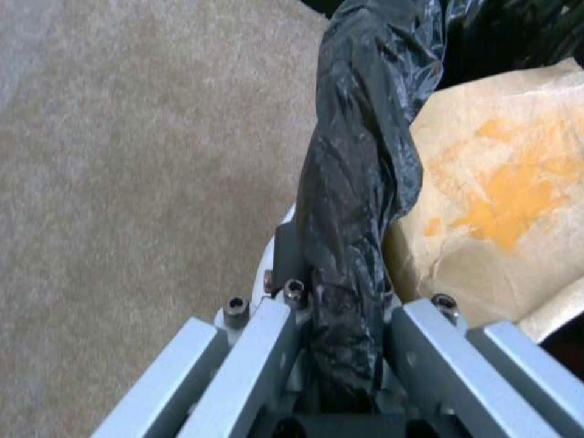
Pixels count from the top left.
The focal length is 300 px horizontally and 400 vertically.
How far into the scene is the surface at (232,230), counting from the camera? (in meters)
Roughly 0.410 meters from the viewpoint.
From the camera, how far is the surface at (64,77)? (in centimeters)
The depth is 37.5 centimeters.
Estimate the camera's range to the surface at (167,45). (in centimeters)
44.0 centimeters from the camera.
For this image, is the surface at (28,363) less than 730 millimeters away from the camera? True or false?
true
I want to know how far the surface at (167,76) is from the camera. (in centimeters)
42.8 centimeters, roughly.
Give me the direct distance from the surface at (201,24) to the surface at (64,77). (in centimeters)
Roughly 19.8 centimeters in a straight line.
